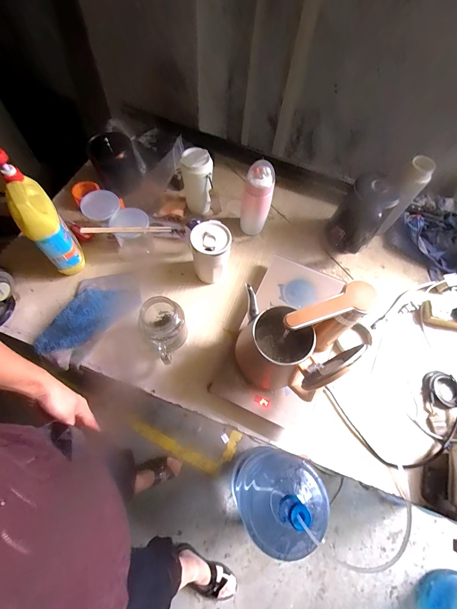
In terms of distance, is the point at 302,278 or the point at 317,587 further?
the point at 317,587

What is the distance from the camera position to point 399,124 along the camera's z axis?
3.088ft

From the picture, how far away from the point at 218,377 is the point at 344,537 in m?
0.990

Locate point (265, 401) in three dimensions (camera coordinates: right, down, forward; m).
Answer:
(0.072, 0.192, 0.531)

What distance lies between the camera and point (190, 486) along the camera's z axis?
3.625ft

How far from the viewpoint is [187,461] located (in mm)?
1144

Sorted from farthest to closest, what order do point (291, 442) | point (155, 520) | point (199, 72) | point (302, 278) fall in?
point (155, 520), point (199, 72), point (302, 278), point (291, 442)

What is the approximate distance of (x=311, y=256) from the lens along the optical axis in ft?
2.404

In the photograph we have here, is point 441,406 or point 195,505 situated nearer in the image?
point 441,406

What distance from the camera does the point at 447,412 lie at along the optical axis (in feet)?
1.879

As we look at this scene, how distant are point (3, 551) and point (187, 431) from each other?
1085 mm

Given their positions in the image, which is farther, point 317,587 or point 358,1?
point 317,587

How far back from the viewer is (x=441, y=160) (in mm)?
948

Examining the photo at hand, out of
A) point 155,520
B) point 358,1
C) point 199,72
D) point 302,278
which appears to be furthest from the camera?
point 155,520

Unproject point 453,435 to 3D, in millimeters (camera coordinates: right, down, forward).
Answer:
(450, 262, 539)

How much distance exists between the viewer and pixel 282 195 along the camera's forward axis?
0.803m

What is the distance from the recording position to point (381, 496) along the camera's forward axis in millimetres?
1122

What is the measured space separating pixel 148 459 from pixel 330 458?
2.895 feet

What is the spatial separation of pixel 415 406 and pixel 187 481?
3.062ft

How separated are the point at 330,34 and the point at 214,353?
968 millimetres

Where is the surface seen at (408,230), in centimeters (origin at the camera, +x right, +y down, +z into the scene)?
(48.5, -20.0, 72.8)

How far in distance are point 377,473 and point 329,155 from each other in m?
1.071

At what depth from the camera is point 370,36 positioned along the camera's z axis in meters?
0.773
